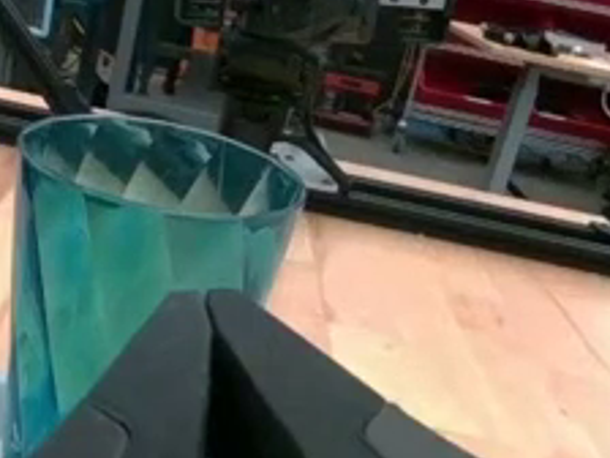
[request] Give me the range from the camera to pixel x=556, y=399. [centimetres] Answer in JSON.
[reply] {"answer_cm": 55.2}
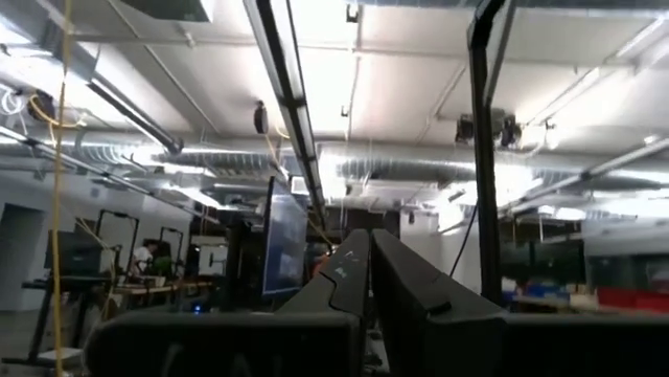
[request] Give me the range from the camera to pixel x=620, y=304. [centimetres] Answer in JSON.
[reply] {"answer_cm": 362.6}
